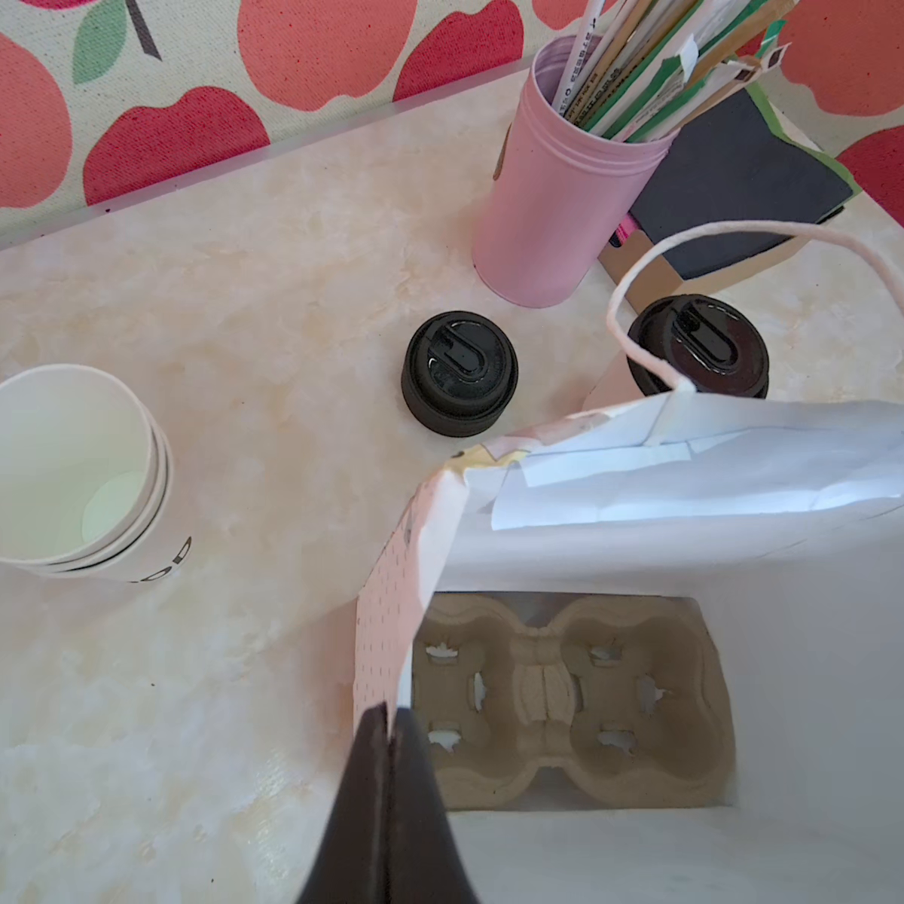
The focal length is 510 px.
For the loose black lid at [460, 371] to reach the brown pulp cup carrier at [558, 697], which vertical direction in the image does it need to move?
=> Down
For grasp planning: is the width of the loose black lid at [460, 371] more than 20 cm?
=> No
